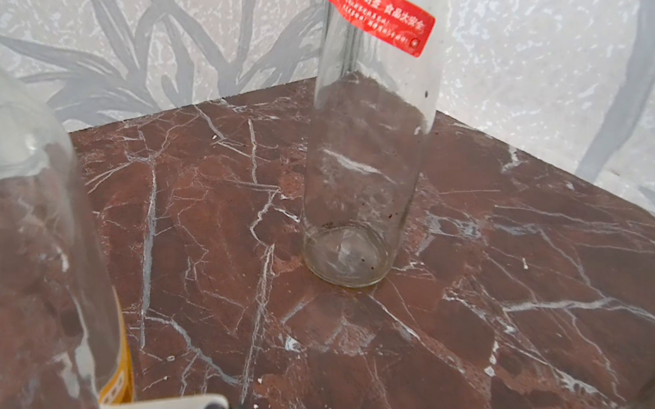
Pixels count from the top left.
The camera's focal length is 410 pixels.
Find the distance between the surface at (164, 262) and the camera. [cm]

Around 31.0 cm.

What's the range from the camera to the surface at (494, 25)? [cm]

Around 53.5 cm.

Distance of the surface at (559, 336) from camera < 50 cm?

Yes.

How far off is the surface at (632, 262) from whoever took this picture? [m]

Around 0.392 m.

